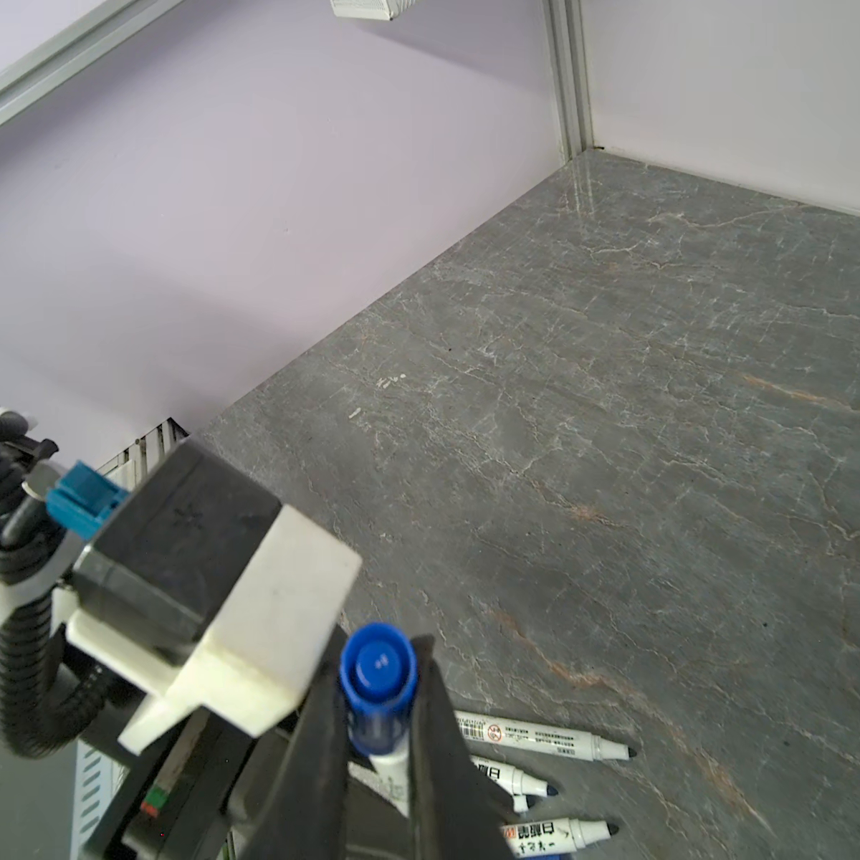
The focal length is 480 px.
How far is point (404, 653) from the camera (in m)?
0.084
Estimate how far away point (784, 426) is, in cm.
35.4
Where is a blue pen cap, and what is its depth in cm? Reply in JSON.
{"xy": [376, 673], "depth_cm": 8.2}
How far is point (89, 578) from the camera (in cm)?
8.2
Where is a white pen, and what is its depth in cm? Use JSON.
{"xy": [491, 729], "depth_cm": 30.6}
